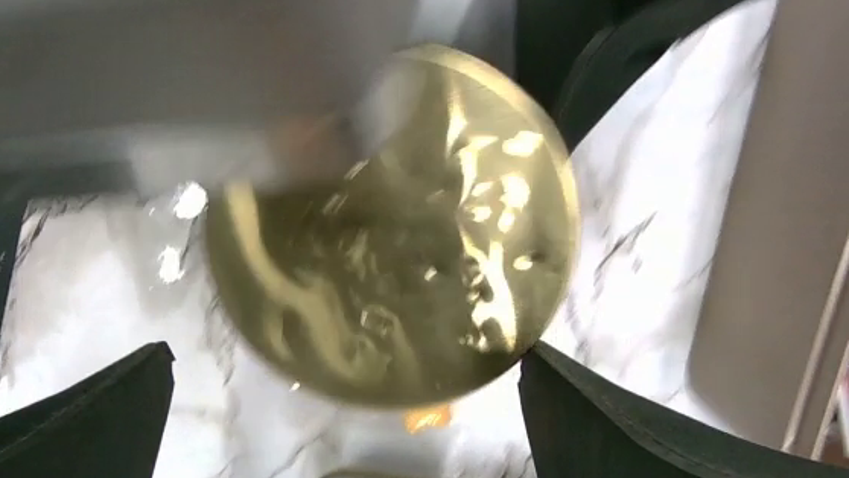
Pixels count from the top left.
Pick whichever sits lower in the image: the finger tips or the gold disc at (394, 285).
the finger tips
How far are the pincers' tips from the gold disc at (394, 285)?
2.7 cm
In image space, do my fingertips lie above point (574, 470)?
yes
